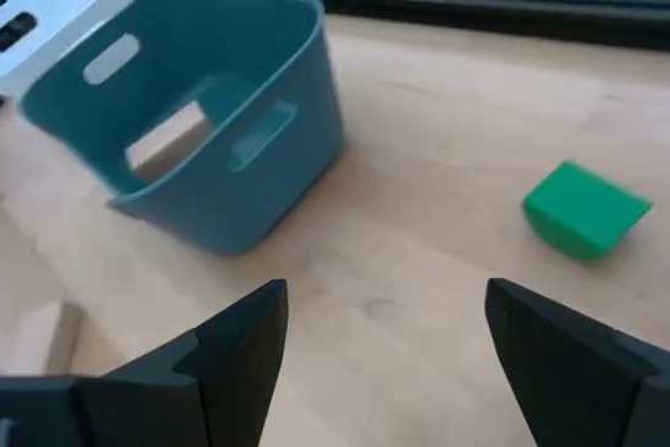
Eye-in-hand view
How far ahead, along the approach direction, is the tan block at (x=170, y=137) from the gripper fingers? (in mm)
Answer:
Around 178 mm forward.
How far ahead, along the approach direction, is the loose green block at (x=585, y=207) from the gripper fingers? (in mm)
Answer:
Around 57 mm forward.
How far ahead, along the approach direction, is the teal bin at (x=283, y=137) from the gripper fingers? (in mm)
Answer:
Around 107 mm forward.
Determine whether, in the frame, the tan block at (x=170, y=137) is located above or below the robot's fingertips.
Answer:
The tan block at (x=170, y=137) appears above the robot's fingertips in the frame.
